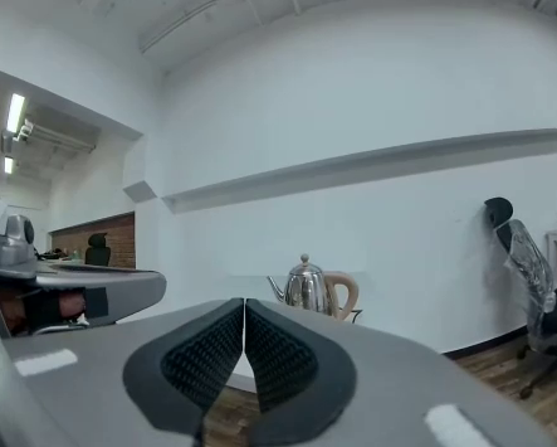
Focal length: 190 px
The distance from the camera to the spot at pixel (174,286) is 158.4 centimetres.
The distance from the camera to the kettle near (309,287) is 51.3 centimetres.
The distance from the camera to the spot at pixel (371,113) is 103.9 centimetres.
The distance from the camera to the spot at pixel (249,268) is 141.9 centimetres.
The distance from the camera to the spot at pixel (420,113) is 94.5 centimetres.
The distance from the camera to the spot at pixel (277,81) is 122.2 centimetres.
